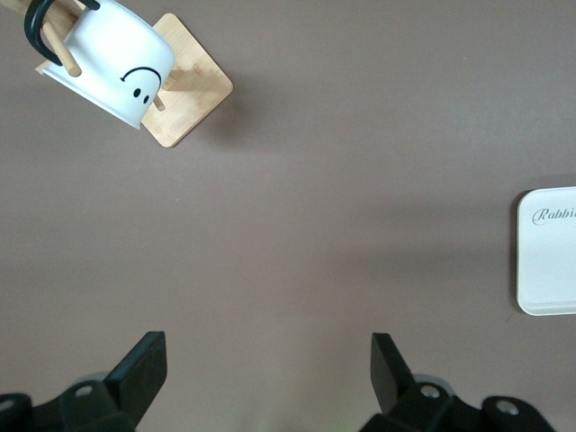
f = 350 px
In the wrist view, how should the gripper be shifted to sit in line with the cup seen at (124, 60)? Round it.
6 in to the left and 8 in up.
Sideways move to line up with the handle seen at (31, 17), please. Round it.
8 in to the left.
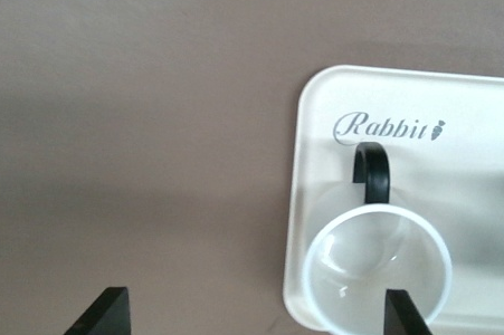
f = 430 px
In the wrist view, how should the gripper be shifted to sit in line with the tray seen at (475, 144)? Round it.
6 in to the right and 2 in up.
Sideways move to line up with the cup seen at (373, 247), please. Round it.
3 in to the right.
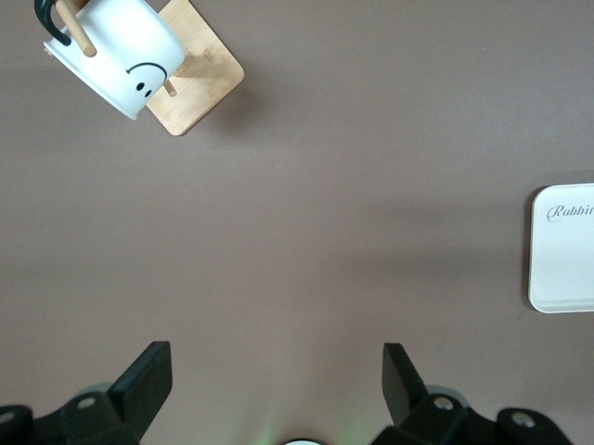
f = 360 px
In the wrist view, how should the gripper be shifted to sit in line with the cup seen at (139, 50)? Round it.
5 in to the left and 8 in up.
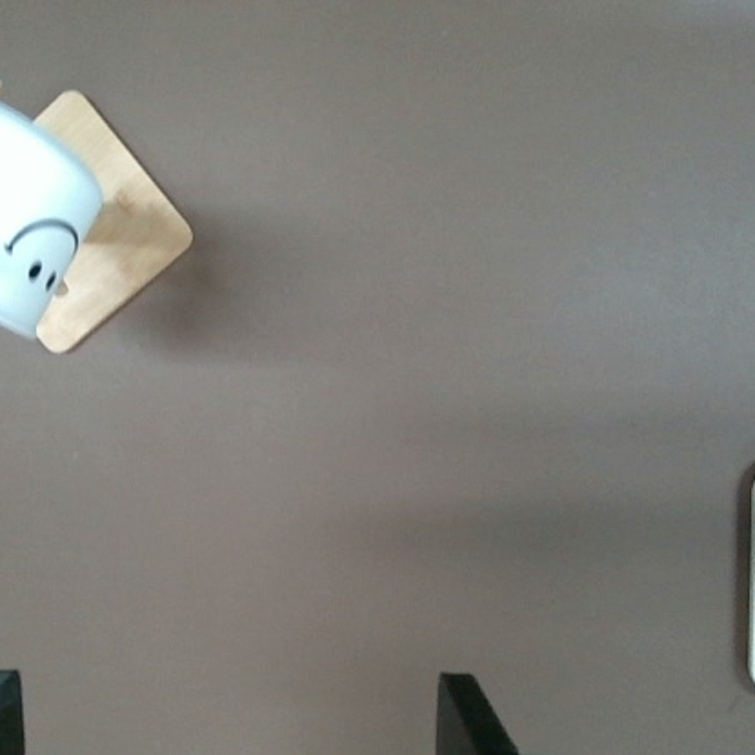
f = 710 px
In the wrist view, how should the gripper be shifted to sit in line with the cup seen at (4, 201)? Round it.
4 in to the left and 6 in up.
